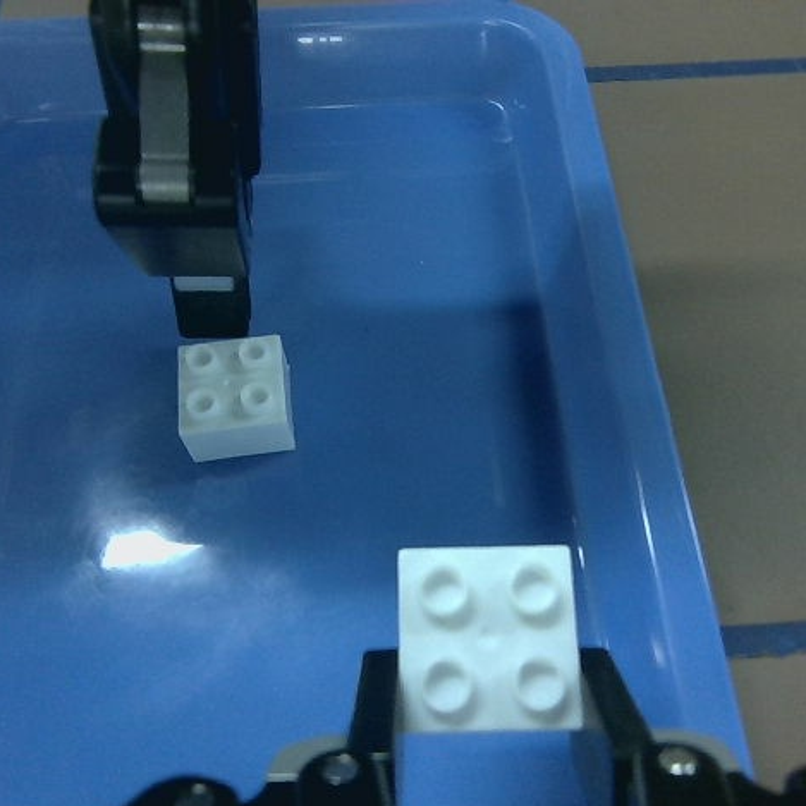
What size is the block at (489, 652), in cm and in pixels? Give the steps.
Actual span ≈ 3.1 cm
Edges: (487, 547), (491, 729)
Span in the image = √((491 - 487)² + (729 - 547)²) = 182 px
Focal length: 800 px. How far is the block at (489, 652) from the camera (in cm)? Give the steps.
Depth = focal length × actual span / span in the image = 800 × 3.1 / 182 = 13.6 cm
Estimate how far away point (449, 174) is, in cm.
31.5
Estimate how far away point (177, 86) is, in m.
0.156
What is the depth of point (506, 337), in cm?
27.7
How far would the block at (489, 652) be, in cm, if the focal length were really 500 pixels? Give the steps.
Depth = focal length × actual span / span in the image = 500 × 3.1 / 182 = 8.5 cm
